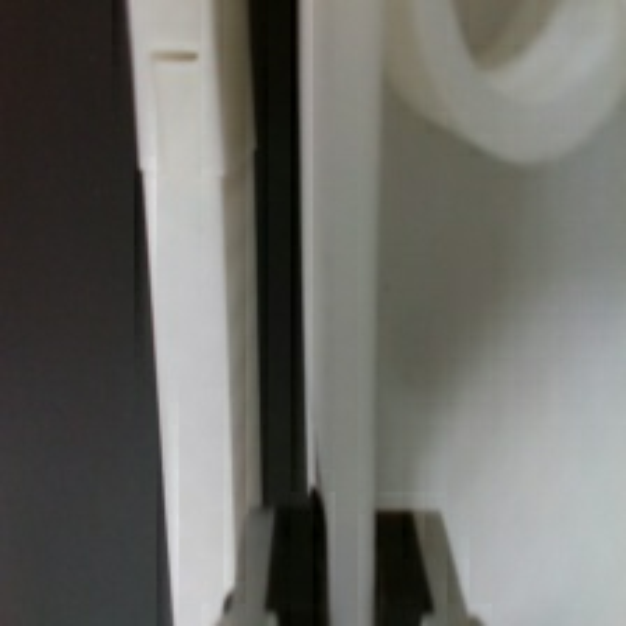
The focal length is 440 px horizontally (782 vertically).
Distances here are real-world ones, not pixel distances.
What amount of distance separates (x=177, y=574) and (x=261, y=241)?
61mm

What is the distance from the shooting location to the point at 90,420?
158 mm

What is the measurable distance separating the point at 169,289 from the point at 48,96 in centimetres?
6.1

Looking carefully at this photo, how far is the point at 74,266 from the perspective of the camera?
0.148 m

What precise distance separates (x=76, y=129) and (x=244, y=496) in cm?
8.3

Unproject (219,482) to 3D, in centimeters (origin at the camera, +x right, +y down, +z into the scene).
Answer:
(-2.8, 2.8, 12.4)

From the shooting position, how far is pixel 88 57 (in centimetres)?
13.5

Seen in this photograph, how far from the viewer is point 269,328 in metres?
0.140

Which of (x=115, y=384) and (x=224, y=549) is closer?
(x=224, y=549)

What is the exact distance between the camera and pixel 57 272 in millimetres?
149

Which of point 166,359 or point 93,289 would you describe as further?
point 93,289

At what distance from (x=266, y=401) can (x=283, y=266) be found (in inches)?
1.17

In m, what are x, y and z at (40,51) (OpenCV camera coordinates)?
(-0.086, -0.045, 0.136)

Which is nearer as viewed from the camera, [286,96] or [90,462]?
[286,96]

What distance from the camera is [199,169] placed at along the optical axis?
10.9 cm

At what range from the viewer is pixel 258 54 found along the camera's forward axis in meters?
0.129

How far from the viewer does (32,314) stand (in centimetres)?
15.4

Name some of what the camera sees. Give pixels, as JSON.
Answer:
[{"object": "round corner socket", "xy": [448, 85]}]
